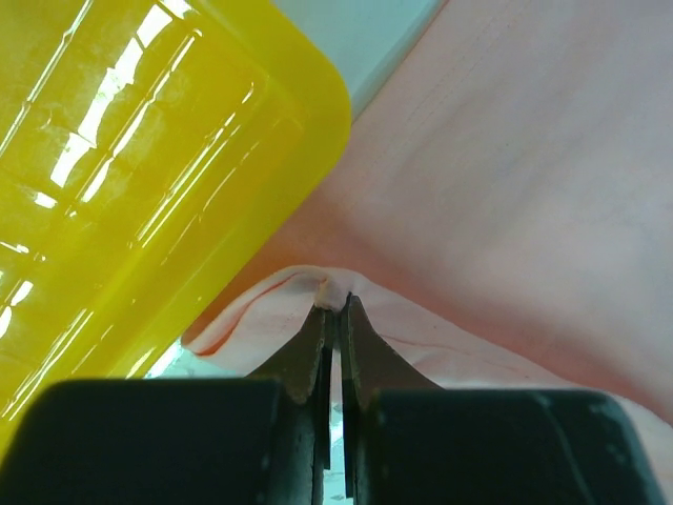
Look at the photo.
Looking through the camera, the spot at (x=366, y=152) is about 6.8 inches away.
Looking through the camera, the spot at (x=264, y=216) is about 7.0 inches away.
Looking through the camera, the spot at (x=136, y=260) is about 6.9 inches away.
Looking through the camera, the spot at (x=216, y=57) is about 5.6 inches away.
Looking through the camera, the spot at (x=154, y=204) is about 6.5 inches away.
Looking through the camera, the spot at (x=533, y=61) is about 6.6 inches away.
The camera is separated from the spot at (x=401, y=83) by 6.3 inches.
